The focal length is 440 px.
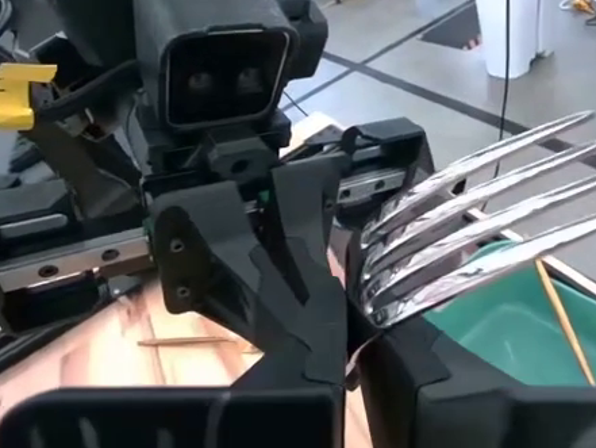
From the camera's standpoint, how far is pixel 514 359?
0.387 metres

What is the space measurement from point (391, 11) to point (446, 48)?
0.969 meters

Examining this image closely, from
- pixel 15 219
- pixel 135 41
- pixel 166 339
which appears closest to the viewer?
pixel 15 219

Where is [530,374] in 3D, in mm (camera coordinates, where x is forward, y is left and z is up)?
(373, -202, -130)

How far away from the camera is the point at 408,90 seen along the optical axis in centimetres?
241.1

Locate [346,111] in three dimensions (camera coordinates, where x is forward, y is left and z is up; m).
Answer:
(2.492, -0.280, 0.642)

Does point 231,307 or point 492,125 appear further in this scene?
point 492,125

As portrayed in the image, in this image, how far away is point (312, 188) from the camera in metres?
0.168

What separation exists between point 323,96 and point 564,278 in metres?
2.480

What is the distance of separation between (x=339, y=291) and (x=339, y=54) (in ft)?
10.746

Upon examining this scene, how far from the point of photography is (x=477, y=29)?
2.635 meters

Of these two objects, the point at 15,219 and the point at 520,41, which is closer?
the point at 15,219

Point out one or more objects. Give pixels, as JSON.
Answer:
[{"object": "tines", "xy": [504, 225]}]

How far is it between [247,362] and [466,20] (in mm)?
2930

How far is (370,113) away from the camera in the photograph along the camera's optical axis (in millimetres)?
2385

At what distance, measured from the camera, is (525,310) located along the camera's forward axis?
0.411 meters

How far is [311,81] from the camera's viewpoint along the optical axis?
296.2 centimetres

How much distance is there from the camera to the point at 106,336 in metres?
0.621
